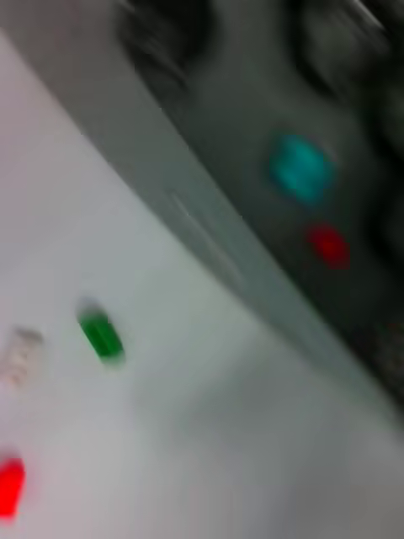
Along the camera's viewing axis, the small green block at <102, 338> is 31.9 centimetres out.
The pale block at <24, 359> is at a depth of 31.3 centimetres.
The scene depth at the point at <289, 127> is 33.8 centimetres.
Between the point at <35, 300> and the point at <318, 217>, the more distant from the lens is the point at <318, 217>.
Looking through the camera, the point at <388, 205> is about 37.5 centimetres away.
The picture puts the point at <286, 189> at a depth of 34.7 centimetres.
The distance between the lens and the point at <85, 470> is 34.3 centimetres.
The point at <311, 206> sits 35.6 centimetres from the camera.
